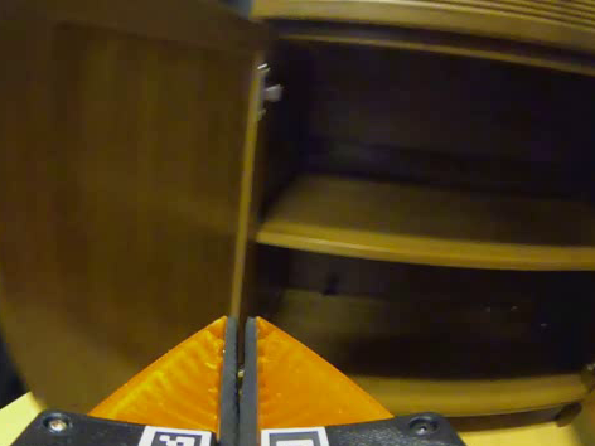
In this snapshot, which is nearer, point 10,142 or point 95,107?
point 10,142

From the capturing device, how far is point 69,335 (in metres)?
0.174

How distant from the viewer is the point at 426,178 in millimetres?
647

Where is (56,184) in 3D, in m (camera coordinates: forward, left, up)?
(0.145, 0.099, 0.014)

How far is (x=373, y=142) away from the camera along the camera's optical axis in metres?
0.639

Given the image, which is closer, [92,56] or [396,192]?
[92,56]

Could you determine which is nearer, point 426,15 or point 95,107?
point 95,107

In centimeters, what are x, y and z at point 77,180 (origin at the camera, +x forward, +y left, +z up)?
(15.7, 9.6, 1.7)

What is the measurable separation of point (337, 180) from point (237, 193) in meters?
0.298

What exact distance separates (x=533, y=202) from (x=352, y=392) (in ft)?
1.985

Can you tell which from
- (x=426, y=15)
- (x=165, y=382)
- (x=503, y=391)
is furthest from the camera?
(x=503, y=391)

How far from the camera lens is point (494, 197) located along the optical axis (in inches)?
23.67

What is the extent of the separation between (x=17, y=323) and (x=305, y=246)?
314mm

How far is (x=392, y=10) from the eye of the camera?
10.96 inches

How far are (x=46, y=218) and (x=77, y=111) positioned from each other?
53 mm

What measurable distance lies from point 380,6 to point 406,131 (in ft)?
1.178

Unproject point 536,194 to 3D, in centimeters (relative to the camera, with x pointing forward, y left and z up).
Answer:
(61.7, -41.7, 3.0)

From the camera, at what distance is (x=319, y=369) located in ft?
0.383

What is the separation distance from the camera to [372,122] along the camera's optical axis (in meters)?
0.625

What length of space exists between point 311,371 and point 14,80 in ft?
0.481

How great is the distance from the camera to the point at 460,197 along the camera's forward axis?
59.3 cm

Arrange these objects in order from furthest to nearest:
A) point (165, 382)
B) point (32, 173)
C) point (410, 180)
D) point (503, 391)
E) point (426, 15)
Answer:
1. point (410, 180)
2. point (503, 391)
3. point (426, 15)
4. point (32, 173)
5. point (165, 382)

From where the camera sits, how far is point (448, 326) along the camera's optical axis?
0.700 m
